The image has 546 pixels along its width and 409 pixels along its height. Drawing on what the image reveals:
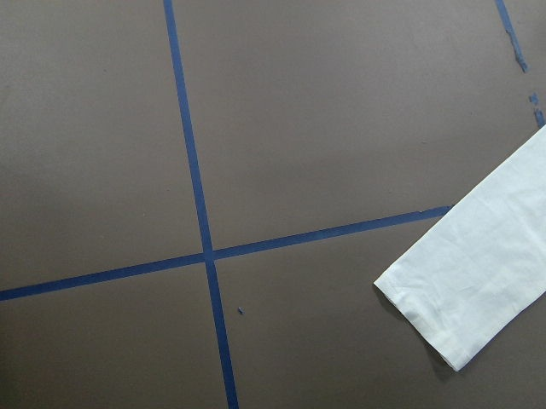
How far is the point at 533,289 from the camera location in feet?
1.369

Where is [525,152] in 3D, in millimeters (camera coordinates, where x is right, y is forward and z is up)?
(286, 448, 61)

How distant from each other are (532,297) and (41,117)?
0.563 meters

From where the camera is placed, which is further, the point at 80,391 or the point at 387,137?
the point at 387,137

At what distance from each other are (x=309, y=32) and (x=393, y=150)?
17.2 cm

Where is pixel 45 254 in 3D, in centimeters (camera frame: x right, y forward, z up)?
(-23.4, 40.7, -4.9)

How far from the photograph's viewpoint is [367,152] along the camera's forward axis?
1.450ft

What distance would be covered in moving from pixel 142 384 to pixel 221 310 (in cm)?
10.2

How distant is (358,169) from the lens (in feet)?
1.437

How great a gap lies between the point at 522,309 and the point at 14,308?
1.705 ft

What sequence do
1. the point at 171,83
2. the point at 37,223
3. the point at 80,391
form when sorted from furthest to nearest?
1. the point at 171,83
2. the point at 37,223
3. the point at 80,391

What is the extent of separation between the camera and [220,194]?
0.426 m

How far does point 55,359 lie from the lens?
387 millimetres

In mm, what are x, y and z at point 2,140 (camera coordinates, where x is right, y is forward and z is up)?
(-294, 429, 72)

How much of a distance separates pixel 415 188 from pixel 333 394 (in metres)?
0.230

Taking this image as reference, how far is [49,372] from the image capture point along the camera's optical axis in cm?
38.5

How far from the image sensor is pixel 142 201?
42.1cm

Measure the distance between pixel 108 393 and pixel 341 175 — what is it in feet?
1.059

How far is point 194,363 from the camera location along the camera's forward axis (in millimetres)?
392

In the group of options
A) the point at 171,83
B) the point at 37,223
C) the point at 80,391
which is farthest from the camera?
the point at 171,83

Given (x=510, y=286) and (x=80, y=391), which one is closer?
(x=80, y=391)

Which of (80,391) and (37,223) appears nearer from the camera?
(80,391)

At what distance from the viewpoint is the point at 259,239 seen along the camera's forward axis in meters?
0.418
